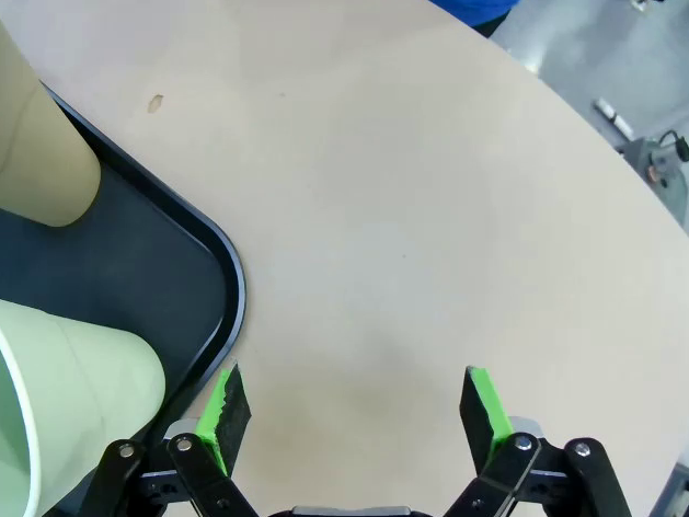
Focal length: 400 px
Prompt: Distance from camera: which is greater, the spot at pixel column 279, row 425 or the spot at pixel column 583, row 179?
a. the spot at pixel column 279, row 425
b. the spot at pixel column 583, row 179
Response: b

Prompt: What is the distance between the camera and the spot at pixel column 546, row 90?
a. 1.406 metres
b. 0.656 metres
c. 3.016 metres
d. 0.306 metres
Response: d

Prompt: Distance of the spot at pixel column 68, row 443 from the lens?
a. 0.053 metres
b. 0.093 metres
Response: b

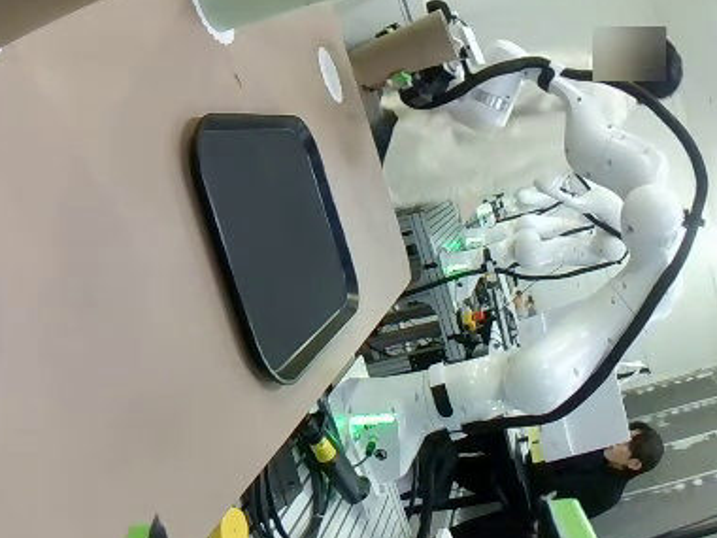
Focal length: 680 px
Prompt: Distance from camera: which is greater, the spot at pixel column 166, row 87 or the spot at pixel column 391, row 518?
a. the spot at pixel column 391, row 518
b. the spot at pixel column 166, row 87
Response: a

Prompt: What is the distance between the camera and the spot at pixel column 133, row 218?
a. 0.856 metres
b. 0.480 metres
Response: b

Prompt: Distance of the spot at pixel column 612, row 357 from the lens?
a. 0.548 metres
b. 0.294 metres
c. 0.158 metres
d. 1.019 metres
Response: d

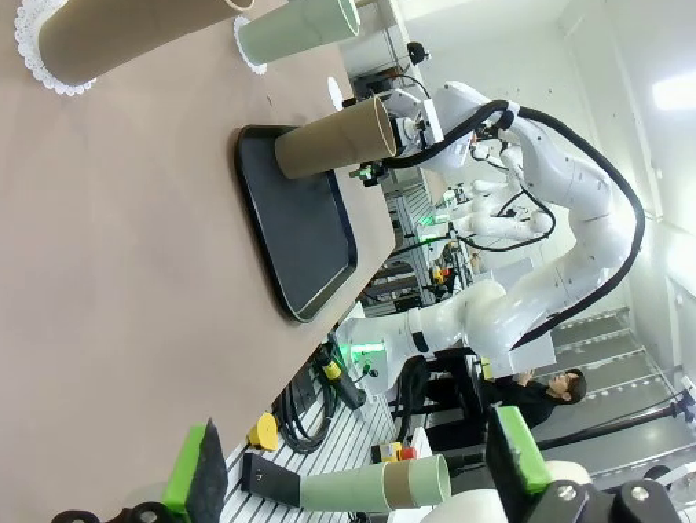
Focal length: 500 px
Prompt: Distance from camera: which is greater, the spot at pixel column 193, row 58 or the spot at pixel column 251, row 497?
a. the spot at pixel column 193, row 58
b. the spot at pixel column 251, row 497
Response: b

Prompt: What is the distance between the camera and the spot at pixel column 140, row 346?
a. 0.234 metres
b. 0.358 metres
Response: b

Prompt: Distance of the spot at pixel column 223, row 262 from the lens?
a. 1.990 metres
b. 0.508 metres
c. 1.006 metres
d. 3.937 metres
Response: b

